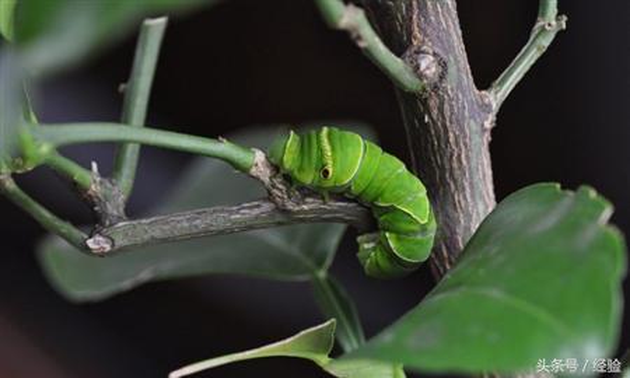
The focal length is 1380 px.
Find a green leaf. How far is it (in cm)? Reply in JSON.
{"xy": [199, 252], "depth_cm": 32.5}
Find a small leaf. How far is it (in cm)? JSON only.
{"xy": [339, 310], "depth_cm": 30.4}
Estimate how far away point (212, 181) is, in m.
0.368
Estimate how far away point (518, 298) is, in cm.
19.2
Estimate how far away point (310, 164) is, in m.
0.242
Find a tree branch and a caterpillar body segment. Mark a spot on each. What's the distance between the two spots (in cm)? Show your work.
Tree branch: pixel (224, 221), depth ≈ 23.8 cm
Caterpillar body segment: pixel (367, 188), depth ≈ 24.9 cm
Offset across the image ≈ 2.6 cm
Depth offset = 24.9 - 23.8 = 1.1 cm
Distance = sqrt(offset across the image^2 + depth offset^2) = sqrt(2.6^2 + 1.1^2) = 2.8 cm
